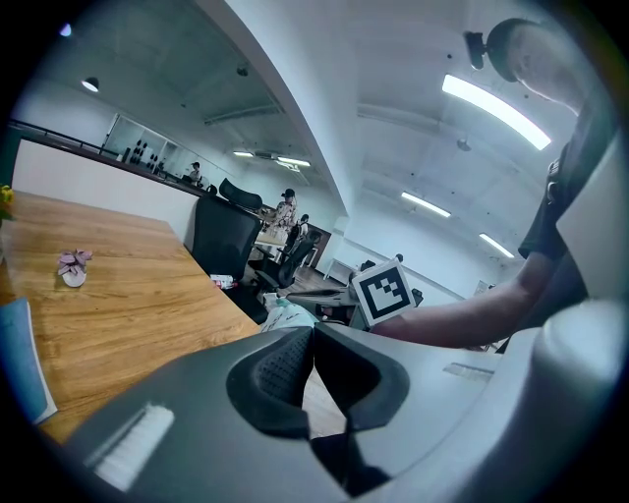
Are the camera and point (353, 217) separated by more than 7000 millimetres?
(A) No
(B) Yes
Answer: A
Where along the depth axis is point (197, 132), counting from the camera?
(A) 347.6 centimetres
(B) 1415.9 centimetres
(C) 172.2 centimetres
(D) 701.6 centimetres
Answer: A
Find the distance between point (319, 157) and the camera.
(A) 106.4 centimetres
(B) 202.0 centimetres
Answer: B
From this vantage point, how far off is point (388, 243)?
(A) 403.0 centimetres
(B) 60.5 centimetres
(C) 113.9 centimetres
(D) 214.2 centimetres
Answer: A
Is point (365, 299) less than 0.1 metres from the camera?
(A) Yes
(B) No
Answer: B
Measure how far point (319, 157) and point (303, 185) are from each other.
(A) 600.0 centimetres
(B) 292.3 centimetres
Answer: B
